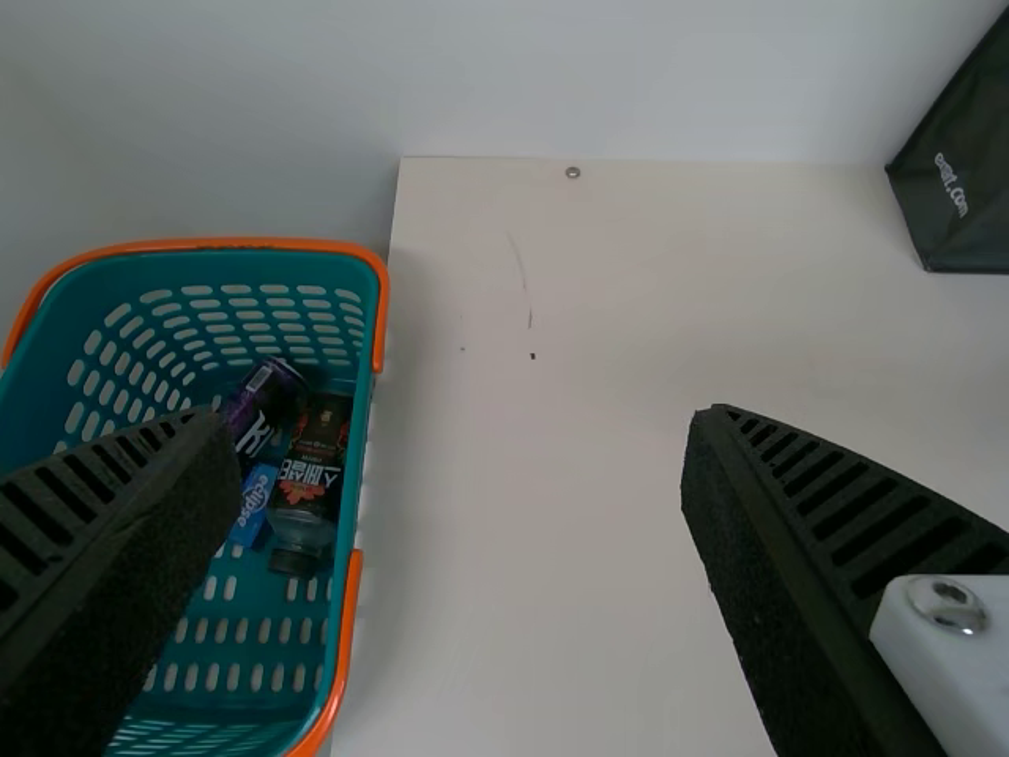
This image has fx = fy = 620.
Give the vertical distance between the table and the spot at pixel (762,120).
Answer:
50 millimetres
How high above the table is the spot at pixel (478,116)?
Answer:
49 millimetres
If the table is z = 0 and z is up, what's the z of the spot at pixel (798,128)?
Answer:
43 millimetres
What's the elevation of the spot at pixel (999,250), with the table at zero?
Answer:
25 millimetres
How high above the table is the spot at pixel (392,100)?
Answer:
65 millimetres
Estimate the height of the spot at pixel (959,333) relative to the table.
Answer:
0 millimetres
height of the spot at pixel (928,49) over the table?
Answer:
122 millimetres
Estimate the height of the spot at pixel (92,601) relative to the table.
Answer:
366 millimetres
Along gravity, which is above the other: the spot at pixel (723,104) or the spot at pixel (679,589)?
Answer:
The spot at pixel (723,104)
